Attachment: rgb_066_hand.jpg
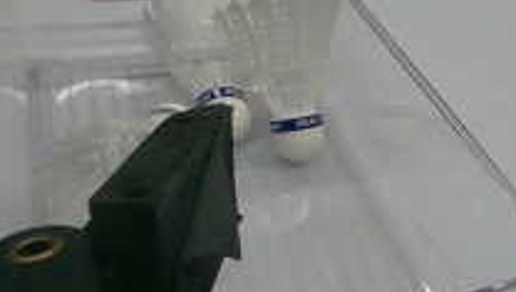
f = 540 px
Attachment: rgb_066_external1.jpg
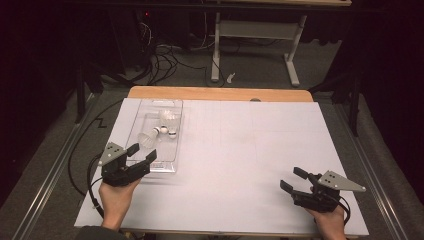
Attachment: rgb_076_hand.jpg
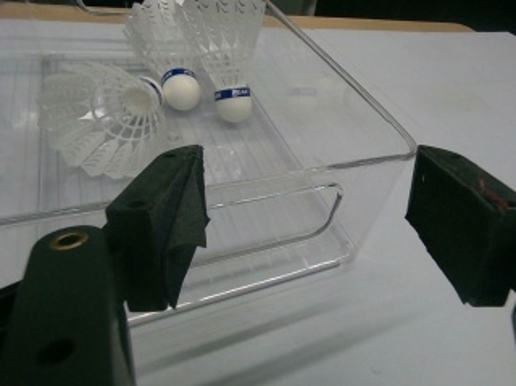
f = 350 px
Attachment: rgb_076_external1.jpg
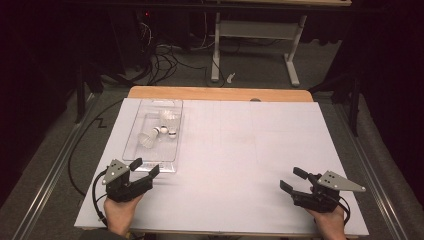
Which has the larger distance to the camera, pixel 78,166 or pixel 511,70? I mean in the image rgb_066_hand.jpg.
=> Looks like pixel 511,70.
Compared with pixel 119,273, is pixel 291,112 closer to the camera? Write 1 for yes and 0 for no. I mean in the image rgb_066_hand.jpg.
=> 0
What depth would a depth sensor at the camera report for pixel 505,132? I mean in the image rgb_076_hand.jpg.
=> Close to 0.323 m.
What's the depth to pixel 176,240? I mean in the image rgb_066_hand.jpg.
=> Roughly 0.084 m from the viewpoint.
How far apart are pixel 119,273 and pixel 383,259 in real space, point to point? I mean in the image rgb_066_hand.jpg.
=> Roughly 0.177 m in a straight line.
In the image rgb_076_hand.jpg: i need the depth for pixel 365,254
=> About 0.191 m from the camera.
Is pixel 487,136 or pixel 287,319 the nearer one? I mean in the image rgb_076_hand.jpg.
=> Pixel 287,319 is nearer.
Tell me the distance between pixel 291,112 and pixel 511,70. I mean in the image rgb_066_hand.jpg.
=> Looks like 0.196 m.
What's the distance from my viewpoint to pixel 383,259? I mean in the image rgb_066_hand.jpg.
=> It's 0.237 m away.
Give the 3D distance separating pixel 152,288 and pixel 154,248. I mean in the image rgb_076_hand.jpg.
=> About 0.010 m.
